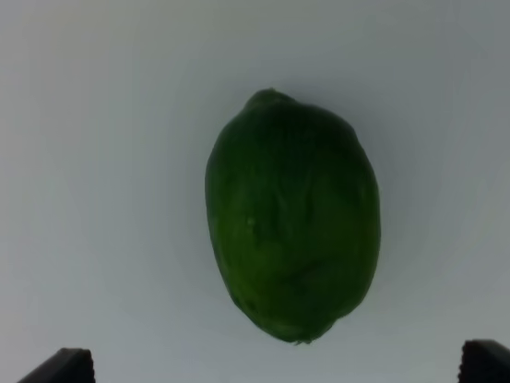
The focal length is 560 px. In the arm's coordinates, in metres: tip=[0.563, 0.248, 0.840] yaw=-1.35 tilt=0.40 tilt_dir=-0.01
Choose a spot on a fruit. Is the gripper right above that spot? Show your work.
Fruit: pixel (292, 217)
Going straight down, the gripper lands at: (258, 321)
Gap right in the picture ≈ 0.009 m
Gap up in the picture ≈ 0.032 m
Picture right, in the arm's axes = (cos(yaw), sin(yaw)) = (cos(-1.35), sin(-1.35)) = (0.219, -0.976)
Picture up, in the arm's axes = (-sin(yaw), cos(yaw)) = (0.976, 0.219)
Move = gap right · picture right + gap up · picture up = 0.009 · (0.219, -0.976) + 0.032 · (0.976, 0.219) = (0.033, -0.002) m
New position = tip + move = (0.563, 0.248) + (0.033, -0.002) = (0.596, 0.246) m
Length of the move = √(0.033² + (-0.002)²) = 0.033 m
Lined up (within 0.02 m)? 0.033 ≥ 0.02, so no
